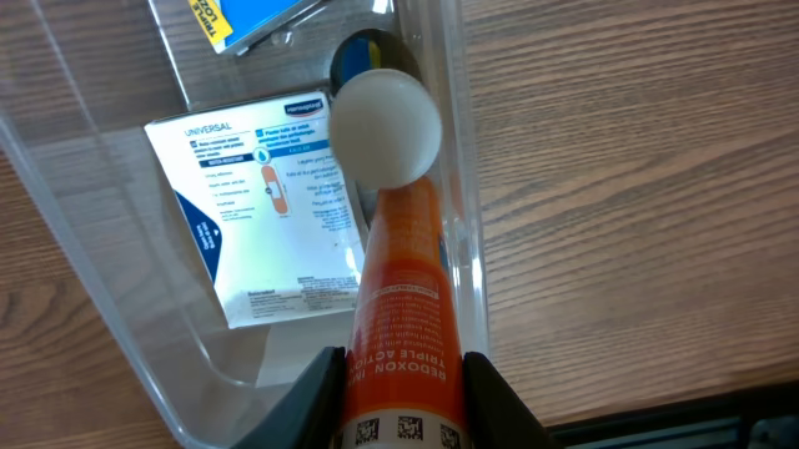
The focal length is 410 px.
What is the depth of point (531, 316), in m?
0.27
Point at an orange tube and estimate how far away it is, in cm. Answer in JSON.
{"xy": [403, 397], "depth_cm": 7.0}
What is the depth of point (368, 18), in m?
0.19
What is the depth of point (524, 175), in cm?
23.2
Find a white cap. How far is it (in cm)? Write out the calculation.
Location: (383, 116)
Opposite edges: (330, 128), (441, 128)
Span in pixels = 441 - 330 = 111 px
Physical span ≈ 2.9 cm
Distance from the camera = focal length × physical span / span in pixels = 410 × 2.9 / 111 = 10.7 cm
